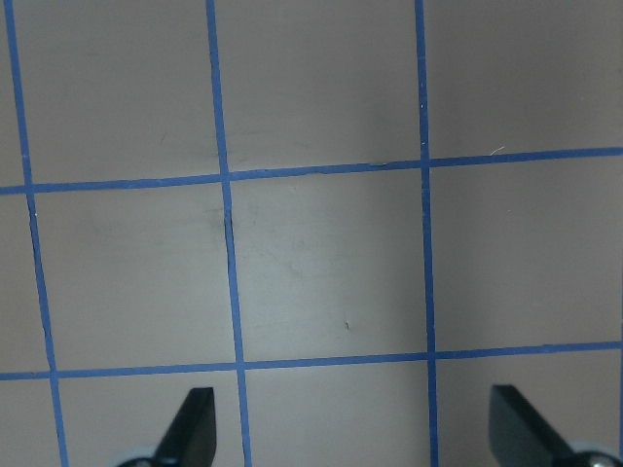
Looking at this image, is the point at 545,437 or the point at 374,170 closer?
the point at 545,437

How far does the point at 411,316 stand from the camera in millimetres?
557

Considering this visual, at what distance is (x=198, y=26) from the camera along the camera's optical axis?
0.524m

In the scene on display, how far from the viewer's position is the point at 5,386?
0.576 m

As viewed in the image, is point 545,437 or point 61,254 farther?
point 61,254

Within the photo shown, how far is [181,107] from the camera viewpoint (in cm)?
53.4

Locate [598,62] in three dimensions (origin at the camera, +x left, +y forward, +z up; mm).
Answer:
(-328, 520, 198)

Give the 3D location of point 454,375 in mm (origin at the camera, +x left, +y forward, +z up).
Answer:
(-173, 564, -178)

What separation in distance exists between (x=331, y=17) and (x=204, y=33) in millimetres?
148

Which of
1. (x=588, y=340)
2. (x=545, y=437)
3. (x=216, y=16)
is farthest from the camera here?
(x=588, y=340)

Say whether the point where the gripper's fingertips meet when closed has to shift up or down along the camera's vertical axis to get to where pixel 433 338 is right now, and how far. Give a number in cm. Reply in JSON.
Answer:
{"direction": "down", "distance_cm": 7.2}

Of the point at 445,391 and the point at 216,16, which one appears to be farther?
the point at 445,391

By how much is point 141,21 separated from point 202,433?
20.70 inches

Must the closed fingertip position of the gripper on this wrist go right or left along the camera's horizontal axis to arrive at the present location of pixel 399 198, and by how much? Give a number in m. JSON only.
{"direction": "right", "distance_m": 0.089}

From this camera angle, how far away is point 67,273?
0.558 m

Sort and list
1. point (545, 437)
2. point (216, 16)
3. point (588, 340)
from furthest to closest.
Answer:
point (588, 340) → point (216, 16) → point (545, 437)

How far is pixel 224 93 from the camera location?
0.531 metres

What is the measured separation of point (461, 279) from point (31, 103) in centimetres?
56.1

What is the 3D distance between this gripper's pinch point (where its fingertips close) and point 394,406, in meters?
0.448

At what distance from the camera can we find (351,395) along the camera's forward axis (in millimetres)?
569

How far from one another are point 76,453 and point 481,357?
0.535 m

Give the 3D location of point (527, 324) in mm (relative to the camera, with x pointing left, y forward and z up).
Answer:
(-261, 555, -113)

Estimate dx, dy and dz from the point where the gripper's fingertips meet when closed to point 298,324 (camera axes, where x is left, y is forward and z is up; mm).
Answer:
(34, 400, -56)

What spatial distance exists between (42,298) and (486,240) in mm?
554

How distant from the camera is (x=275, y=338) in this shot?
563 millimetres

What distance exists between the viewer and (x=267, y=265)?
0.553m

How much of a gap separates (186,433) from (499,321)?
20.20 inches
